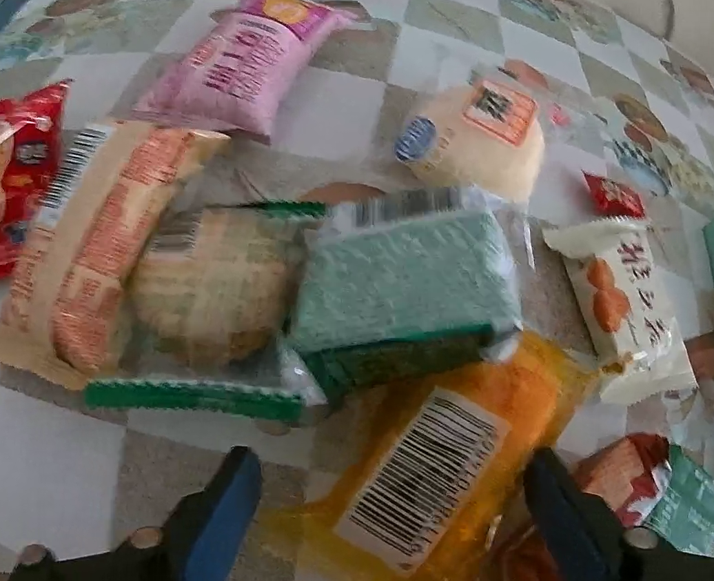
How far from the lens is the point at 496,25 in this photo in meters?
0.247

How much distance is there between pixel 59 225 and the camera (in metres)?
0.108

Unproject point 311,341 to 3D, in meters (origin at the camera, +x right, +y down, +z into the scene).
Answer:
(-0.012, 0.013, 0.111)

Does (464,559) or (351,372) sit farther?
(351,372)

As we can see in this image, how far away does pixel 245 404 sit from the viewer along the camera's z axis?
0.111 meters

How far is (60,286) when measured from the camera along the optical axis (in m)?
0.105

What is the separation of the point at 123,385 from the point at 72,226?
5.2 cm

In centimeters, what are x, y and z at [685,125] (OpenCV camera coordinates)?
(27.0, -15.2, 25.9)

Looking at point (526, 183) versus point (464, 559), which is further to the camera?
point (526, 183)

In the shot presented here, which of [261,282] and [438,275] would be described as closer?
[438,275]

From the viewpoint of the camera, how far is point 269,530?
120mm

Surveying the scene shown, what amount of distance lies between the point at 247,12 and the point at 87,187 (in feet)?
0.359

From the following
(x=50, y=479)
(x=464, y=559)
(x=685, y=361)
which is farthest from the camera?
(x=685, y=361)

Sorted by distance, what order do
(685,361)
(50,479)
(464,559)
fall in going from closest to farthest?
(464,559) → (50,479) → (685,361)

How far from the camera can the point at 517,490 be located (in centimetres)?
10.1

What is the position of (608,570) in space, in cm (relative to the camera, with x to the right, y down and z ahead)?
(4.4, 4.9, 5.3)

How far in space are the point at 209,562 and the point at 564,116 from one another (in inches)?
10.51

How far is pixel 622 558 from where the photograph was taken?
0.182 feet

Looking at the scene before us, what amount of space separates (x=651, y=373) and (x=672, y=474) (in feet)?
0.148

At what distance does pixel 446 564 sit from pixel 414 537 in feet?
0.038

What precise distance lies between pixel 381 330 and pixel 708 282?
0.230 metres

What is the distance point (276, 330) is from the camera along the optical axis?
0.125 meters

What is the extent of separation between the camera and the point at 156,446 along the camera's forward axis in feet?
0.410
